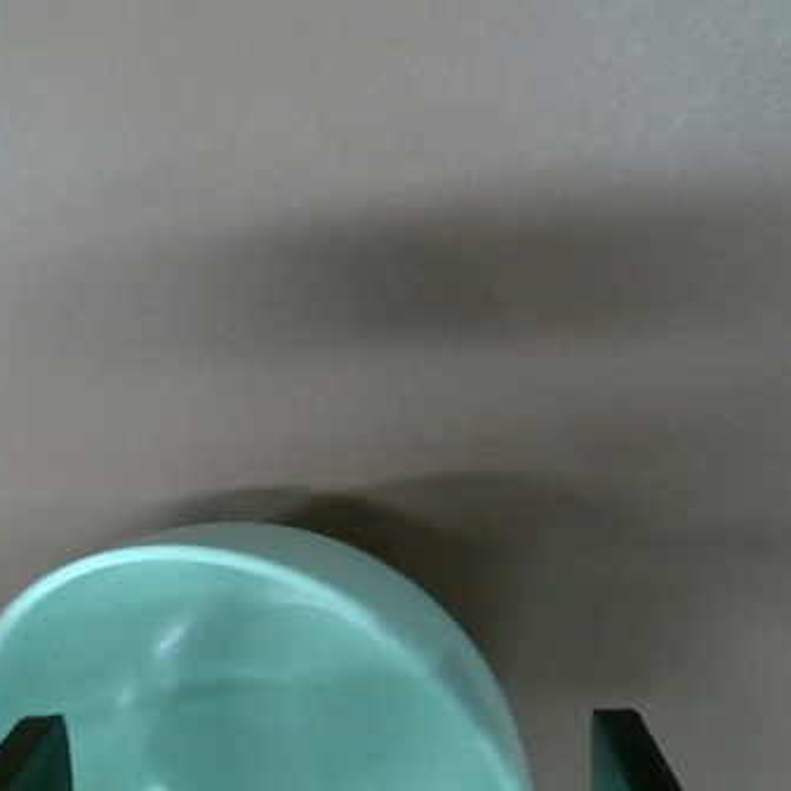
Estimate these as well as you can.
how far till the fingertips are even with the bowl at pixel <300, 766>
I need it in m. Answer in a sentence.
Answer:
Looking down the gripper's axis, the fingertips are behind the bowl at pixel <300, 766> by 0.067 m.
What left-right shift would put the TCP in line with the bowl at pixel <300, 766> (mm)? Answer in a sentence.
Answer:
The sideways correction needed to align the end effector with the bowl at pixel <300, 766> is 12 mm to the left.
